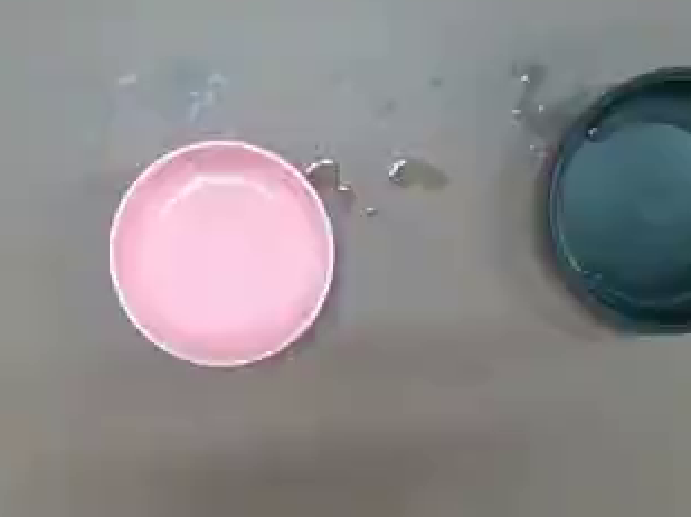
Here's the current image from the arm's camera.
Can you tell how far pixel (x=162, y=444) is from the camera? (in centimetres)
57.2 cm.
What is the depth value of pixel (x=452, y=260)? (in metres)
The depth is 0.581 m.
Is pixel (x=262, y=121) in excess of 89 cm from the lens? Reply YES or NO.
NO
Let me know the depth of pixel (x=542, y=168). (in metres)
I'd say 0.582 m.
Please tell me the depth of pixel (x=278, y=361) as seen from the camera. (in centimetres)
It's 57.5 cm away.
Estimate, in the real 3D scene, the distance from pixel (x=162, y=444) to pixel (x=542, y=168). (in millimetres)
They're about 310 mm apart.
